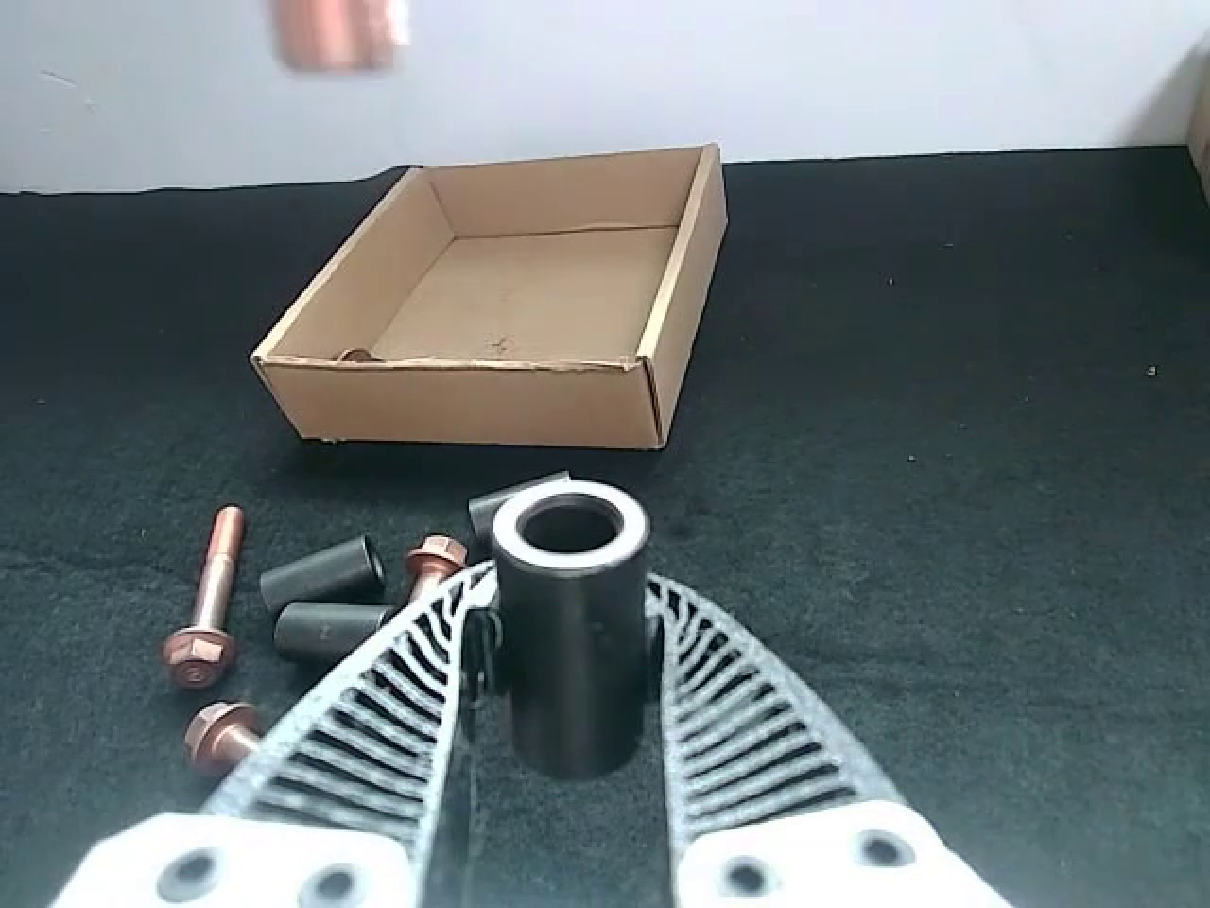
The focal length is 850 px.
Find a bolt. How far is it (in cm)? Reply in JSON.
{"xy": [220, 736], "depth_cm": 22.5}
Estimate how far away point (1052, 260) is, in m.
0.336
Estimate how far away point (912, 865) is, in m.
0.073
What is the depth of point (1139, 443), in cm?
26.1
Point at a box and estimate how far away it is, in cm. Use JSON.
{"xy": [515, 303], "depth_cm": 37.7}
